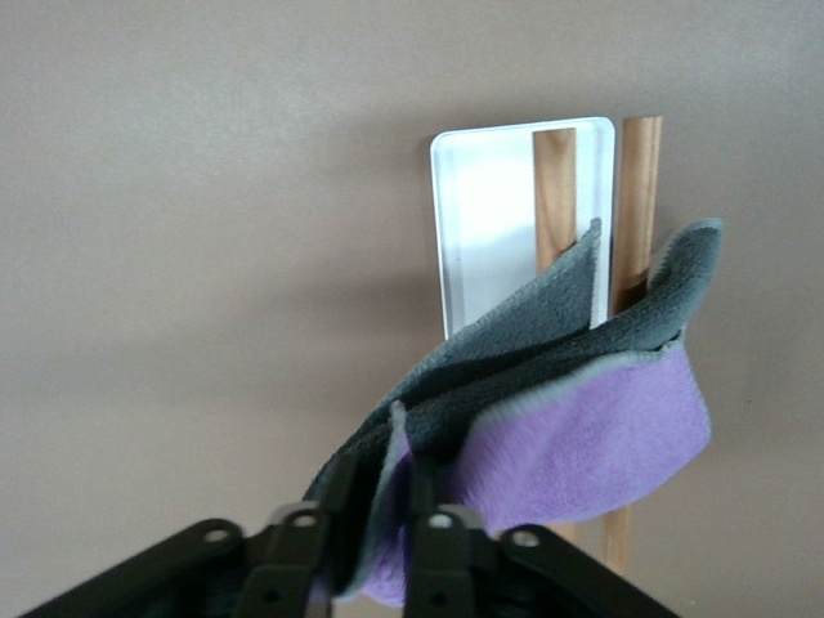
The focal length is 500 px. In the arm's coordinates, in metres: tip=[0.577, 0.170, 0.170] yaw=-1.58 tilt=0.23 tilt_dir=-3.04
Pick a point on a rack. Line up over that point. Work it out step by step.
Rack: at (556, 193)
Going straight down, the gripper lands at: (384, 503)
Offset right in the picture: about 0.064 m
Offset up in the picture: about 0.095 m
Picture right, in the arm's axes = (cos(yaw), sin(yaw)) = (cos(-1.58), sin(-1.58)) = (-0.009, -1.000)
Picture up, in the arm's axes = (-sin(yaw), cos(yaw)) = (1.000, -0.009)
Move = offset right * picture right + offset up * picture up = 0.064 * (-0.009, -1.000) + 0.095 * (1.000, -0.009) = (0.094, -0.065) m
New position = tip + move = (0.577, 0.170) + (0.094, -0.065) = (0.671, 0.105) m
Length of the move = sqrt(0.094^2 + (-0.065)^2) = 0.114 m
Lined up to begin with (within 0.02 m)? 0.114 >= 0.02, so no
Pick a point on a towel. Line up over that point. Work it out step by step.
Towel: at (567, 412)
Going straight down, the gripper lands at: (384, 503)
Offset right in the picture: about 0.061 m
Offset up in the picture: about 0.028 m
Picture right, in the arm's axes = (cos(yaw), sin(yaw)) = (cos(-1.58), sin(-1.58)) = (-0.009, -1.000)
Picture up, in the arm's axes = (-sin(yaw), cos(yaw)) = (1.000, -0.009)
Move = offset right * picture right + offset up * picture up = 0.061 * (-0.009, -1.000) + 0.028 * (1.000, -0.009) = (0.027, -0.061) m
New position = tip + move = (0.577, 0.170) + (0.027, -0.061) = (0.604, 0.109) m
Length of the move = sqrt(0.027^2 + (-0.061)^2) = 0.067 m
Lined up to begin with (within 0.02 m)? 0.067 >= 0.02, so no
